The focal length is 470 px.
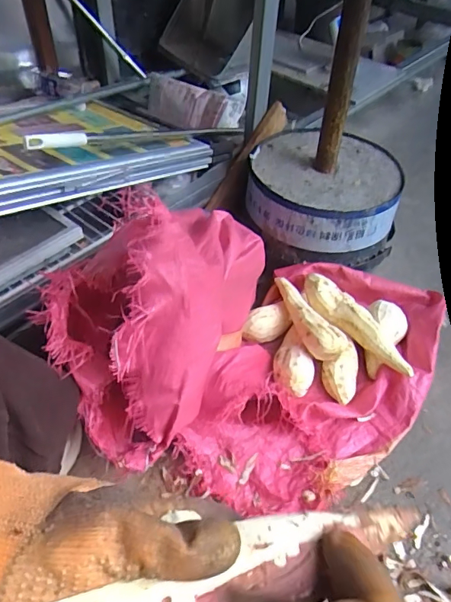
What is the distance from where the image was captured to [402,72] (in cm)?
155.3

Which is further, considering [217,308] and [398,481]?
[398,481]

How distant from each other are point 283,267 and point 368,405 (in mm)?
338

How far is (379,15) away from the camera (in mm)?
2233

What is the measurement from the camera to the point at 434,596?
26.18 inches

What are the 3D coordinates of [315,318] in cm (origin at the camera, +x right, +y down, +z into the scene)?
(17.0, 3.3, 90.1)

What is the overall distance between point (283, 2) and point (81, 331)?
1615 millimetres

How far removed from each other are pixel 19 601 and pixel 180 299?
380 millimetres

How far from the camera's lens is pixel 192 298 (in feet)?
1.934

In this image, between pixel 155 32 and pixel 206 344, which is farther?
pixel 155 32

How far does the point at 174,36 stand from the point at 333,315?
1075mm

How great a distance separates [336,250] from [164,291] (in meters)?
0.554

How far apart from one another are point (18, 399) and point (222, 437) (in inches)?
14.81

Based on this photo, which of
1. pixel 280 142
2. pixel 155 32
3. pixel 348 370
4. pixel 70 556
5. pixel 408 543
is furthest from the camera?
pixel 155 32

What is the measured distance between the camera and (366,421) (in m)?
0.845

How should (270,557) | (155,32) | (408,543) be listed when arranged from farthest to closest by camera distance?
(155,32) > (408,543) > (270,557)

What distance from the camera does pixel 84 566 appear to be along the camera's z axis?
0.748 ft

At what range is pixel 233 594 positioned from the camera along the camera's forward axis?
0.246 m

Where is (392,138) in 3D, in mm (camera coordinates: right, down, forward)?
(522, -507, 1478)

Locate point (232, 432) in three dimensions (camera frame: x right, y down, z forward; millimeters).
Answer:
(12, 217, 784)

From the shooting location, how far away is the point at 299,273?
1.006 m

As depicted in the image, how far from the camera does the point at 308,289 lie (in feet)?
3.126
